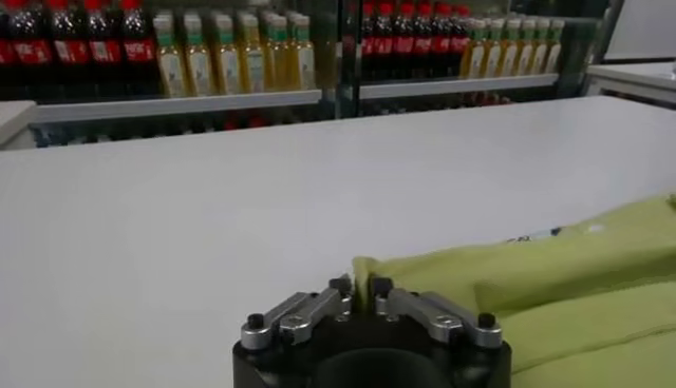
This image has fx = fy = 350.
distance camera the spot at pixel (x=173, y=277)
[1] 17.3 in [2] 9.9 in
[2] 9.9 in
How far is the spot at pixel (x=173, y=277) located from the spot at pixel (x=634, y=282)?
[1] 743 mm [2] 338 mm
[2] 338 mm
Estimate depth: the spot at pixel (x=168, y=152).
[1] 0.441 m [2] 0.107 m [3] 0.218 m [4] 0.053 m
[1] 0.441 m
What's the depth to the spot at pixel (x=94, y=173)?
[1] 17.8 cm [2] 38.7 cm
[2] 38.7 cm
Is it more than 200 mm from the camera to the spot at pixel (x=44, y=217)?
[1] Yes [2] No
[1] Yes
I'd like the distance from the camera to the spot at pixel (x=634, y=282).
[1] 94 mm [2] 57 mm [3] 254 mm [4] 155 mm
[3] 254 mm
